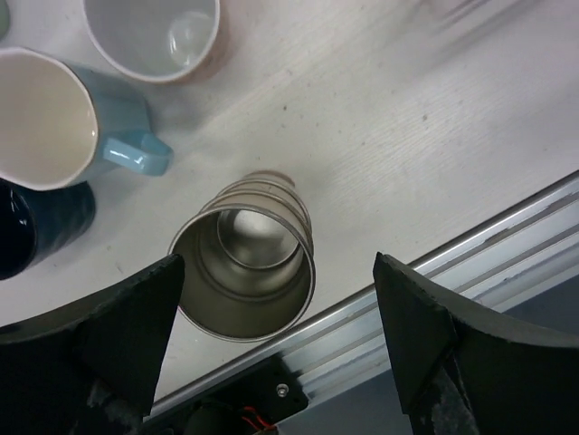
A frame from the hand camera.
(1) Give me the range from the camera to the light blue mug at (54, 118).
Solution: 22.9cm.
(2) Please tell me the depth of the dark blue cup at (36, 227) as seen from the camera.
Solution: 25.6cm.
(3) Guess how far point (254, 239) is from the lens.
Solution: 29.4cm.
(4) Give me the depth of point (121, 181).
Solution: 33.2cm.
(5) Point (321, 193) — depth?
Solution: 33.1cm.
